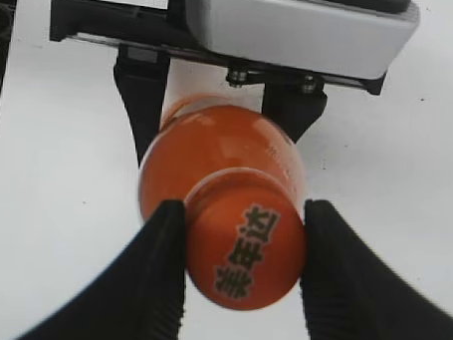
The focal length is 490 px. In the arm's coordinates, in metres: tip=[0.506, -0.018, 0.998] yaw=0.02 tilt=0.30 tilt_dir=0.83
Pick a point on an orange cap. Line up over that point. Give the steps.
Orange cap: at (246, 252)
Going straight down, the gripper lands at: (246, 238)
Error right in the picture ≈ -0.002 m
Error up in the picture ≈ 0.001 m
Picture right, in the arm's axes = (cos(yaw), sin(yaw)) = (cos(0.02), sin(0.02)) = (1.000, 0.020)
Picture up, in the arm's axes = (-sin(yaw), cos(yaw)) = (-0.020, 1.000)
Move = error right × picture right + error up × picture up = -0.002 × (1.000, 0.020) + 0.001 × (-0.020, 1.000) = (-0.002, 0.001) m
Goal = tip + move = (0.506, -0.018) + (-0.002, 0.001) = (0.504, -0.017) m
Length of the move = √((-0.002)² + 0.001²) = 0.002 m
Lined up before moving (within 0.02 m)? 0.002 < 0.02, so yes
